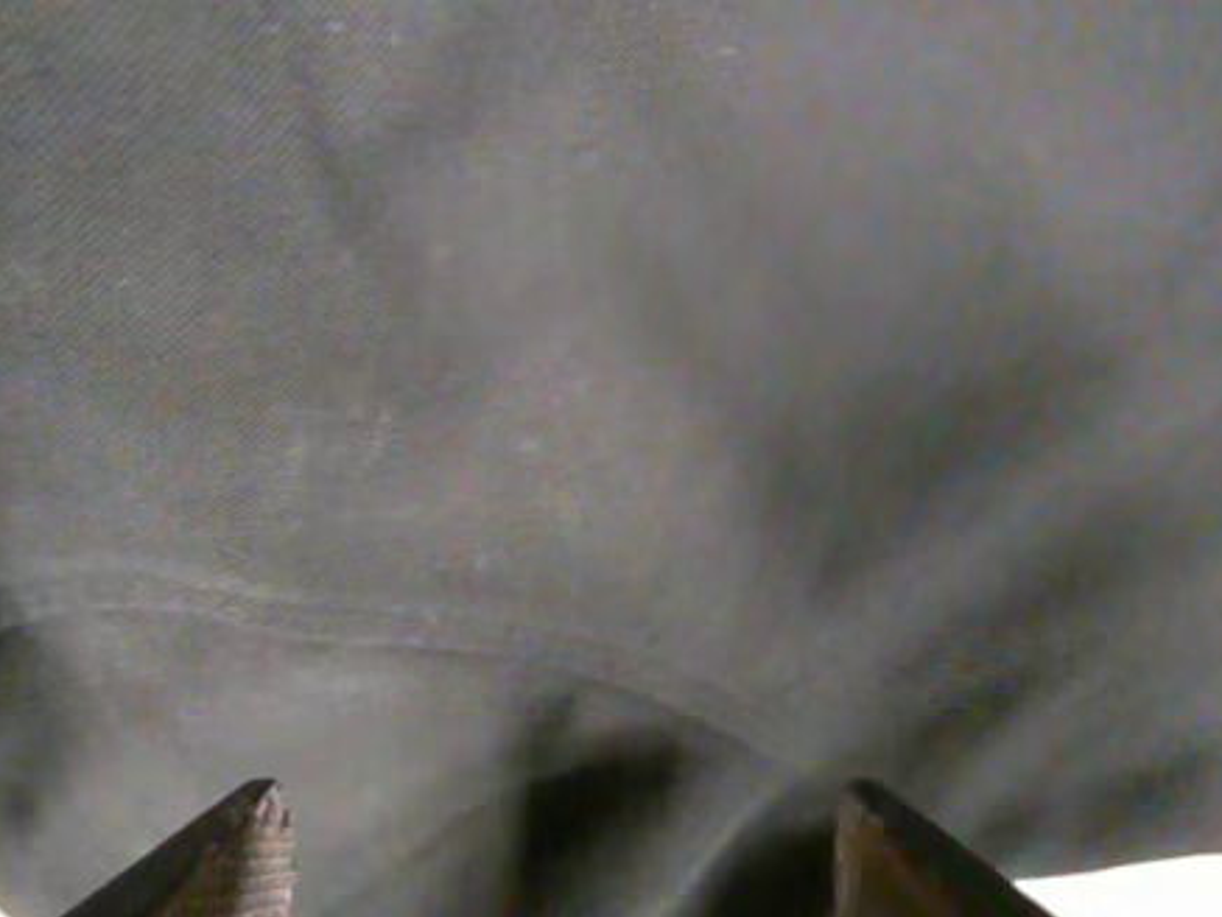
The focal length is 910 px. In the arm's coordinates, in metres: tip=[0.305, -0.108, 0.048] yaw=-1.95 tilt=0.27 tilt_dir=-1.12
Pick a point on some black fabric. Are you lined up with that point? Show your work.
Black fabric: at (560, 423)
Spot straight below the gripper: (503, 613)
Offset right in the picture ≈ 0.010 m
Offset up in the picture ≈ 0.032 m
Picture right, in the arm's axes = (cos(yaw), sin(yaw)) = (cos(-1.95), sin(-1.95)) = (-0.370, -0.929)
Picture up, in the arm's axes = (-sin(yaw), cos(yaw)) = (0.929, -0.370)
Move = offset right × picture right + offset up × picture up = 0.010 × (-0.370, -0.929) + 0.032 × (0.929, -0.370) = (0.026, -0.021) m
New position = tip + move = (0.305, -0.108) + (0.026, -0.021) = (0.331, -0.129) m
Length of the move = √(0.026² + (-0.021)²) = 0.033 m
Lined up (within 0.02 m)? 0.033 ≥ 0.02, so no
